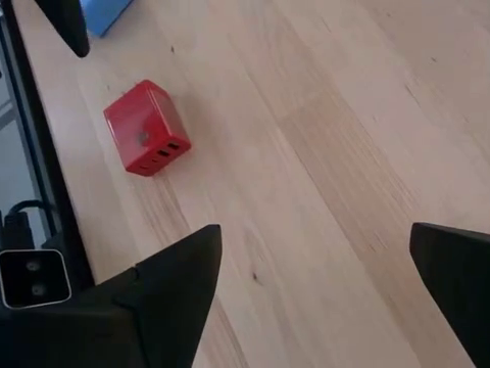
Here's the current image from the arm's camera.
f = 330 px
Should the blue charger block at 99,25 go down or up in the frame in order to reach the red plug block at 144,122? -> down
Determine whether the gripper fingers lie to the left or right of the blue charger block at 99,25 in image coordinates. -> right
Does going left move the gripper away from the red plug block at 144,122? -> no
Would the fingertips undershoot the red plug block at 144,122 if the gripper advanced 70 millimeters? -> yes
